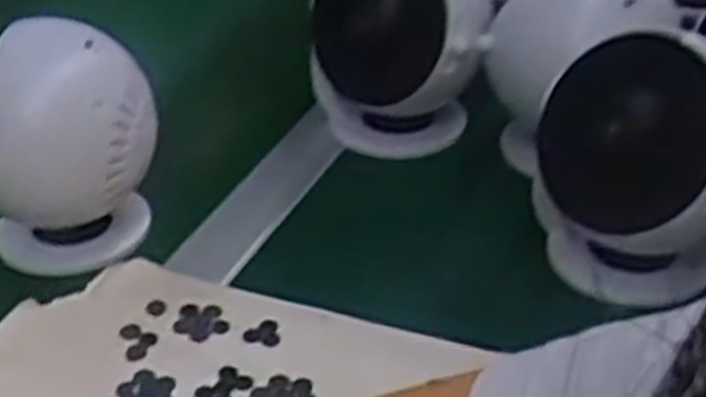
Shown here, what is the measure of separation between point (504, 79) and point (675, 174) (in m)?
0.18

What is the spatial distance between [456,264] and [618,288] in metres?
0.14

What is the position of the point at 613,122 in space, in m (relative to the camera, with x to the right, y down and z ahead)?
(0.122, -0.035, 0.516)

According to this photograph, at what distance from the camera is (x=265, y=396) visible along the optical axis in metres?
0.50

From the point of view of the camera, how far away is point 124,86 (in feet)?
1.82

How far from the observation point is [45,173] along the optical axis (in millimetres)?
548

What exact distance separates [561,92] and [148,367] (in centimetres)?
24.0

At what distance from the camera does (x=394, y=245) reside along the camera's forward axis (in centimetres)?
67.6

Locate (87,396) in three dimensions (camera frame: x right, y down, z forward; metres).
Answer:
(-0.121, 0.091, 0.497)

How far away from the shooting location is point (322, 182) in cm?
66.5

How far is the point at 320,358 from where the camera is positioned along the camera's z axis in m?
0.52

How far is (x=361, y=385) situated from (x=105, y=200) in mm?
172

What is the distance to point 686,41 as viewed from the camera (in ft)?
1.81

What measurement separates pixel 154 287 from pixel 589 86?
24.1cm

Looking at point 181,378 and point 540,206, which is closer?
point 181,378

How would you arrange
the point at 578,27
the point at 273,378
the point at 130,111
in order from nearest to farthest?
the point at 273,378 < the point at 130,111 < the point at 578,27

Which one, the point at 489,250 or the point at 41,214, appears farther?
the point at 489,250

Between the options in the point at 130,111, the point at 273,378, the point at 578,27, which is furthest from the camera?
the point at 578,27

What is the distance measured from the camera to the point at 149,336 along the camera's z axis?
1.751 ft

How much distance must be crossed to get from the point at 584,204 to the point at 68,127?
252 mm

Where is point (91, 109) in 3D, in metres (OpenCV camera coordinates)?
(-0.129, -0.044, 0.541)

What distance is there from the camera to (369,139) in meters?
0.69

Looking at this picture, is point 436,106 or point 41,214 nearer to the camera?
point 41,214
